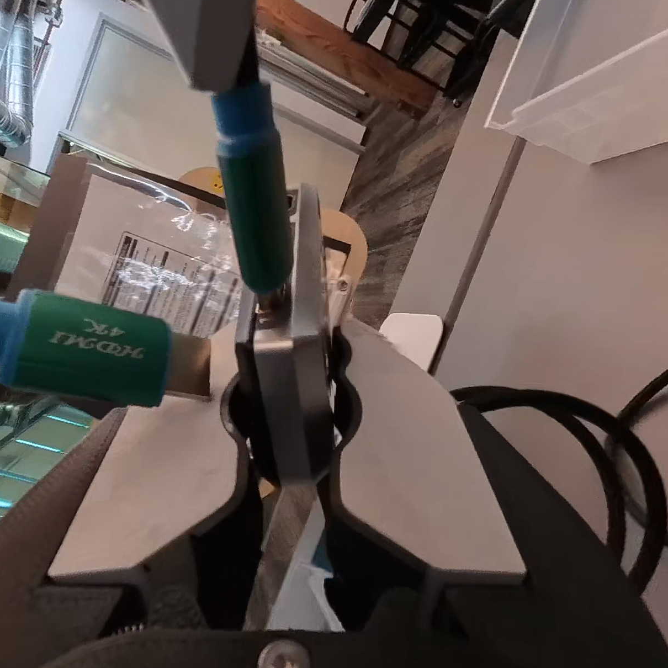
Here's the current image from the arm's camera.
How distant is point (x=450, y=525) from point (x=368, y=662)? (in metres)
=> 0.026
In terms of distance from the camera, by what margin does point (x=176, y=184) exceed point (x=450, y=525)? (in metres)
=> 0.427
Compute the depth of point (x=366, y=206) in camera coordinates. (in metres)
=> 3.618
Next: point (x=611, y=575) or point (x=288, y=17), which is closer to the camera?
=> point (x=611, y=575)
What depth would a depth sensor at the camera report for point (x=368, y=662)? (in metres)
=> 0.049
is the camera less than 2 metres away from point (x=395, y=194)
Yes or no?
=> No.
